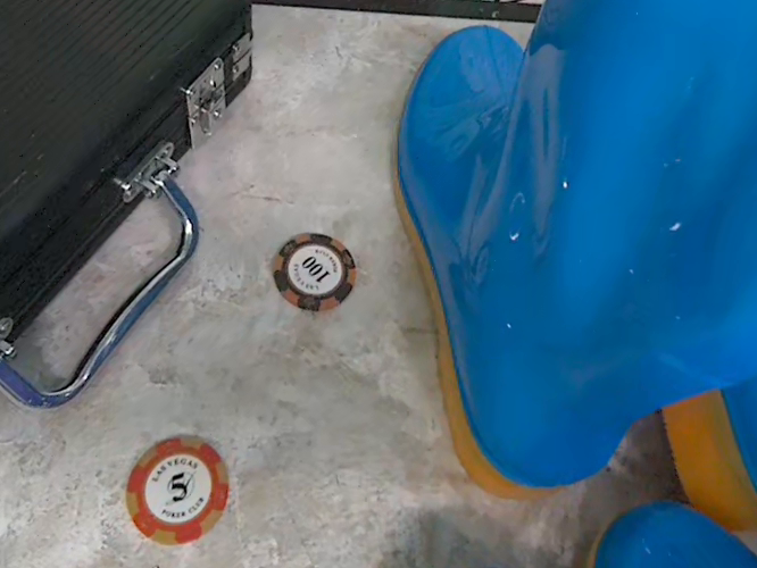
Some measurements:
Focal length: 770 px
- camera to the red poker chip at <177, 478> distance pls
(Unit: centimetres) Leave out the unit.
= 31.2
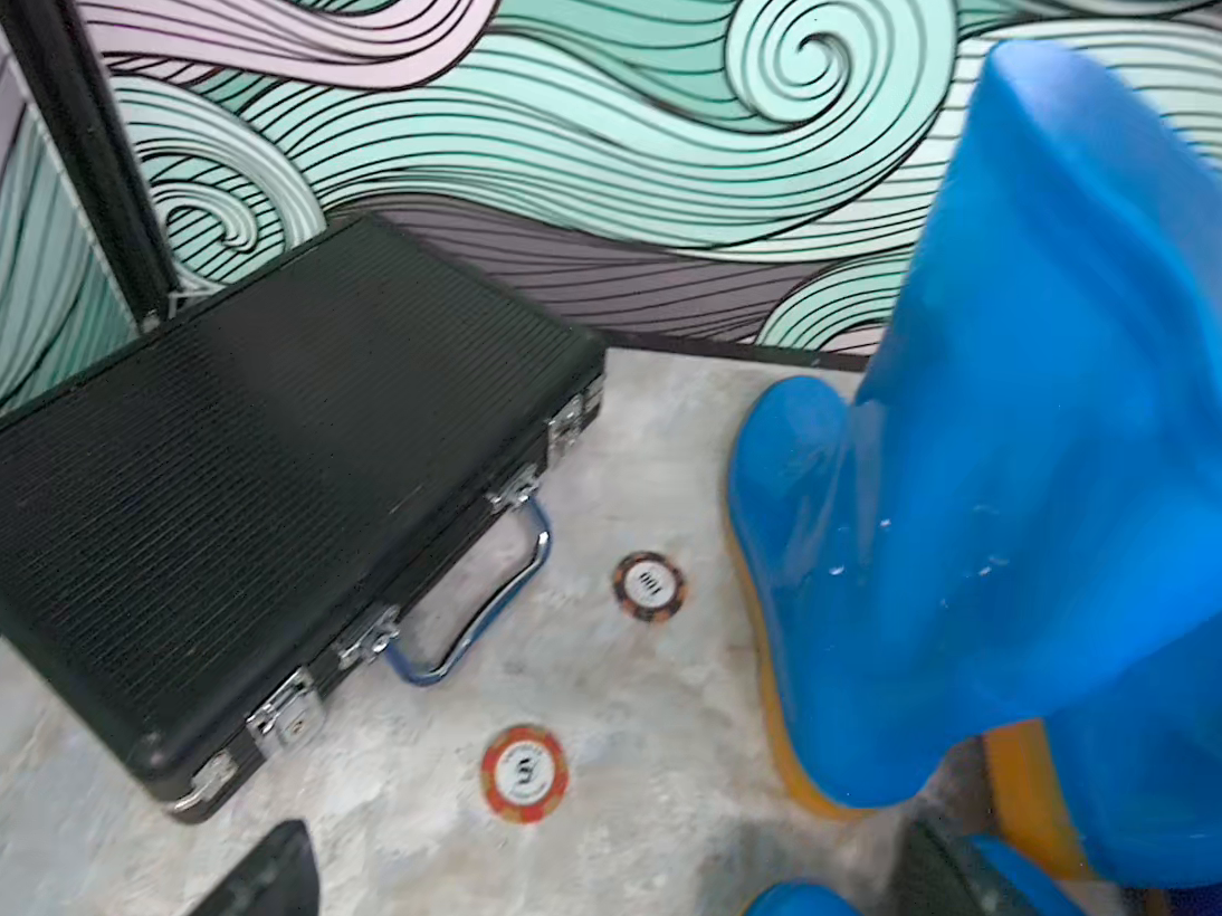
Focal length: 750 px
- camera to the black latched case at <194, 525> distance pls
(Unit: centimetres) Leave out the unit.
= 33.8
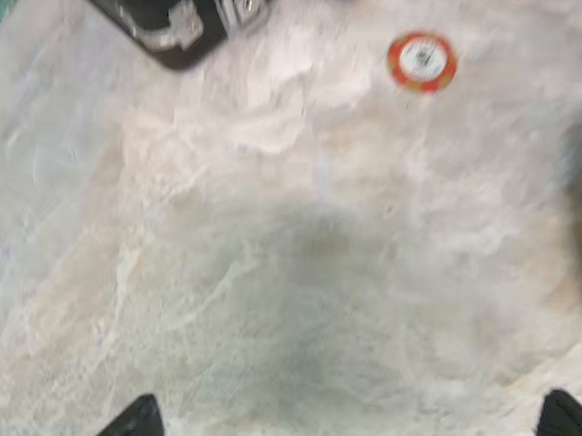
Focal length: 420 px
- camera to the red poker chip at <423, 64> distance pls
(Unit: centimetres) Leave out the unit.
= 24.6
